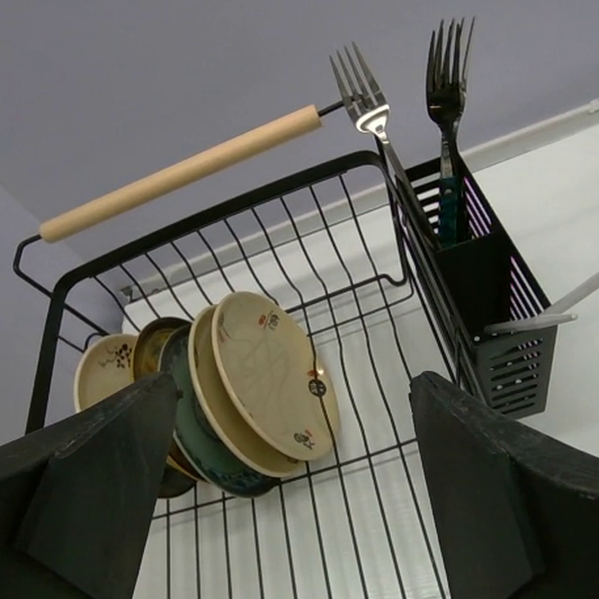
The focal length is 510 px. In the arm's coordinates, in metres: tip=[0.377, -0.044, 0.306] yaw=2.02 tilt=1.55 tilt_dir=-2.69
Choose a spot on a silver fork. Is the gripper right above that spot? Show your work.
Silver fork: at (366, 105)
Where the gripper would land: (446, 574)
Error right in the image ≈ 0.023 m, after correcting for the viewing angle (in raw pixels, the point is left of the landing spot)
Error up in the image ≈ 0.249 m
Image right, in the arm's axes = (cos(yaw), sin(yaw)) = (cos(2.02), sin(2.02)) = (-0.434, 0.901)
Image up, in the arm's axes = (-sin(yaw), cos(yaw)) = (-0.901, -0.434)
Move = error right · image right + error up · image up = 0.023 · (-0.434, 0.901) + 0.249 · (-0.901, -0.434) = (-0.234, -0.087) m
New position = tip + move = (0.377, -0.044) + (-0.234, -0.087) = (0.143, -0.131) m
Length of the move = √((-0.234)² + (-0.087)²) = 0.250 m
Lined up (within 0.02 m)? 0.250 ≥ 0.02, so no
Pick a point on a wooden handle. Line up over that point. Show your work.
Wooden handle: at (302, 121)
Where the gripper would land: (446, 574)
Error right in the image ≈ -0.028 m
Error up in the image ≈ 0.276 m
Image right, in the arm's axes = (cos(yaw), sin(yaw)) = (cos(2.02), sin(2.02)) = (-0.434, 0.901)
Image up, in the arm's axes = (-sin(yaw), cos(yaw)) = (-0.901, -0.434)
Move = error right · image right + error up · image up = -0.028 · (-0.434, 0.901) + 0.276 · (-0.901, -0.434) = (-0.237, -0.145) m
New position = tip + move = (0.377, -0.044) + (-0.237, -0.145) = (0.140, -0.189) m
Length of the move = √((-0.237)² + (-0.145)²) = 0.278 m
Lined up before moving (within 0.02 m)? 0.278 ≥ 0.02, so no
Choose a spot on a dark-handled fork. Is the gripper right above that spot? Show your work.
Dark-handled fork: at (447, 64)
Where the gripper would land: (446, 574)
Error right in the image ≈ 0.079 m
Error up in the image ≈ 0.248 m
Image right, in the arm's axes = (cos(yaw), sin(yaw)) = (cos(2.02), sin(2.02)) = (-0.434, 0.901)
Image up, in the arm's axes = (-sin(yaw), cos(yaw)) = (-0.901, -0.434)
Move = error right · image right + error up · image up = 0.079 · (-0.434, 0.901) + 0.248 · (-0.901, -0.434) = (-0.258, -0.036) m
New position = tip + move = (0.377, -0.044) + (-0.258, -0.036) = (0.119, -0.080) m
Length of the move = √((-0.258)² + (-0.036)²) = 0.260 m
Lined up (within 0.02 m)? 0.260 ≥ 0.02, so no
